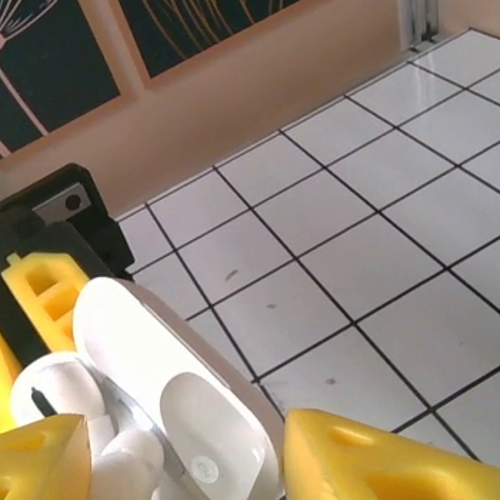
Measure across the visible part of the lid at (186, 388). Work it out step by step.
Physical size ≈ 1.9 cm
Opposite edges: (150, 419), (223, 358)
Size in the image = sqrt((223 - 150)^2 + (419 - 358)^2) = 95 px
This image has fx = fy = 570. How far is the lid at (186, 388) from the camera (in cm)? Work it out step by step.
Depth = focal length * physical size / size in the image = 570 * 1.9 / 95 = 11.4 cm
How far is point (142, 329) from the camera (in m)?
0.114
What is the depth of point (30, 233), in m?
0.177
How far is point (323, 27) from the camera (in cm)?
77.8
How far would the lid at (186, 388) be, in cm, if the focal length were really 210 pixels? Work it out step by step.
Depth = focal length * physical size / size in the image = 210 * 1.9 / 95 = 4.2 cm
